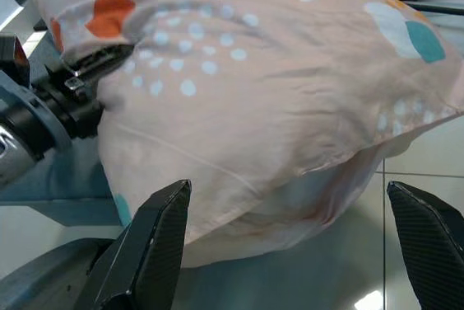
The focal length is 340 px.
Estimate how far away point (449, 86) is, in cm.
29.3
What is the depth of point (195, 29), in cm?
28.6
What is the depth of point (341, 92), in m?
0.26
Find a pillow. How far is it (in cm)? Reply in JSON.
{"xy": [271, 94], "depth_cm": 25.0}
